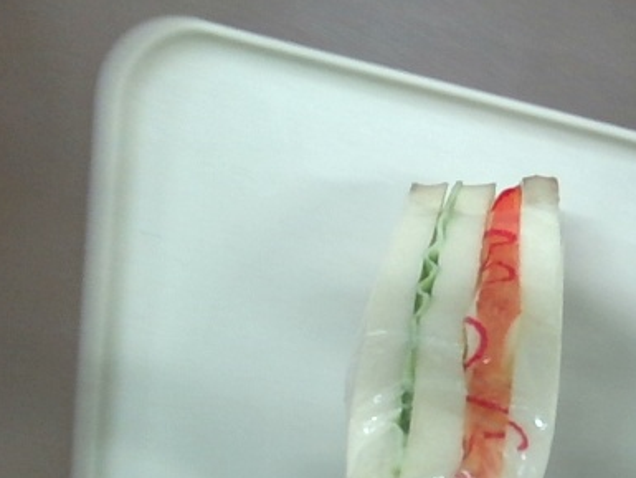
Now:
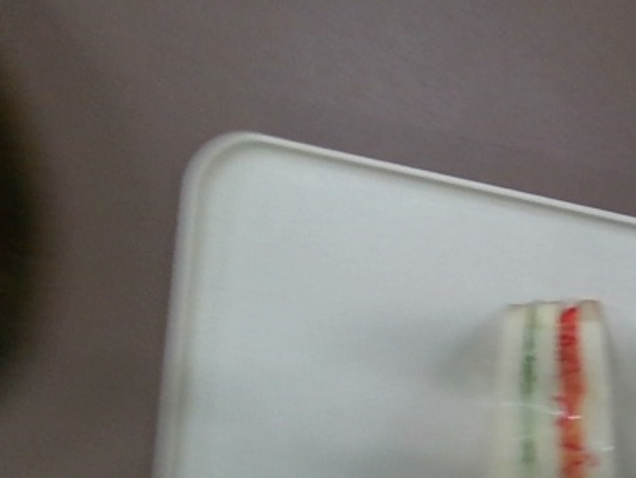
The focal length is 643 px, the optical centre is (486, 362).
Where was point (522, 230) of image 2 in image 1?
[552, 166]
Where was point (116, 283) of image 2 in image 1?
[13, 221]
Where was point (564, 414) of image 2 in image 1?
moved
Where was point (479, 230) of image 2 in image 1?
[495, 164]
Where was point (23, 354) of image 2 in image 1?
out of view
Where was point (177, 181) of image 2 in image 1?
[90, 83]
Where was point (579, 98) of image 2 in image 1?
out of view
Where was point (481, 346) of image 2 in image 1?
hidden
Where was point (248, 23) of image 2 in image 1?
out of view
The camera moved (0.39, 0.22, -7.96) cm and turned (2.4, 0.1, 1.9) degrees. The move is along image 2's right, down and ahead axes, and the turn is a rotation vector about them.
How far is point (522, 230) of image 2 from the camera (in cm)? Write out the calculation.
Same point in image 1: (552, 166)
Lens distortion: small
With the camera's turn undone = (552, 166) rotated by (-2.4, -0.1, -1.9) degrees = (544, 193)
Parallax in y = 193 - 230 = -37 px
Pixels from centre = 193 - 362 = -169 px
Depth = (focal length * move down - pixels from centre * move ahead) / parallax = (643 * 0.22 - (-169) * (-7.96)) / (-37) = (141.46 - 1345.24) / (-37) = -1203.78 / (-37) = 32.5 cm
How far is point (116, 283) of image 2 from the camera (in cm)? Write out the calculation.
Same point in image 1: (13, 221)
Lens distortion: small
With the camera's turn undone = (13, 221) rotated by (-2.4, -0.1, -1.9) degrees = (11, 264)
Parallax in x = 11 - 116 = -105 px
Pixels from centre = 11 - 486 = -475 px
Depth = (focal length * move right - pixels from centre * move ahead) / parallax = (643 * 0.39 - (-475) * (-7.96)) / (-105) = (250.77 - 3781) / (-105) = -3530.23 / (-105) = 33.6 cm
